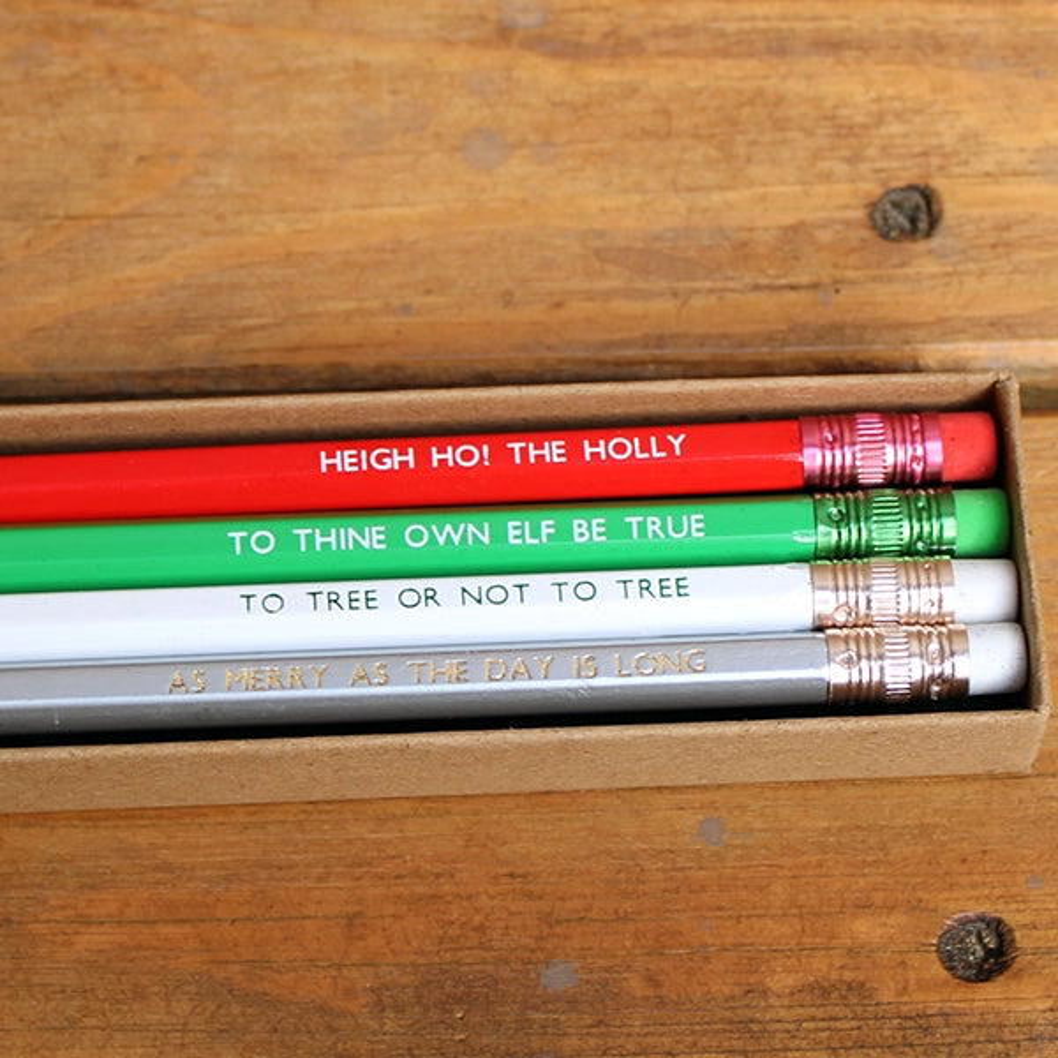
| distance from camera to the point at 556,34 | 9.9 inches. |
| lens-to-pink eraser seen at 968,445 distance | 8.8 inches. |
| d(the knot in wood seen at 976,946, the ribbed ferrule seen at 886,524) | 1.7 inches. |
